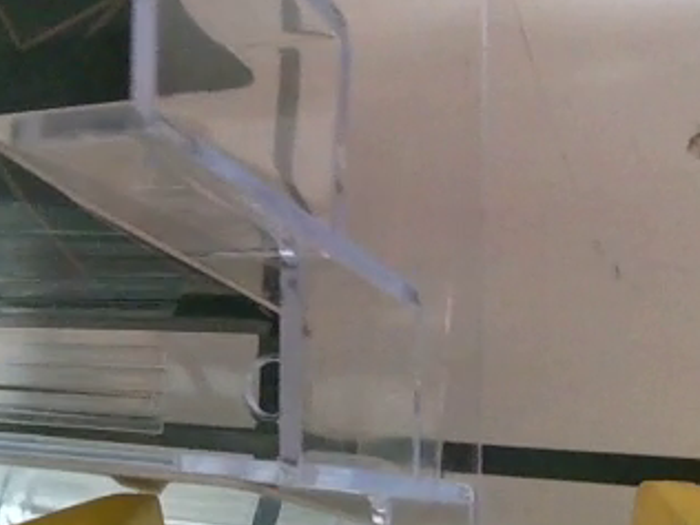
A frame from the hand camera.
In terms of distance from the camera, does the point at <142, 512> exceed the point at <441, 78>? Answer yes or no.
no
depth of the point at <670, 209>
11.2 cm
how far away is the point at <550, 182> from the camera in this shot
11.9 cm
What's the distance from my viewpoint to the point at <605, 324>?
11.5 cm
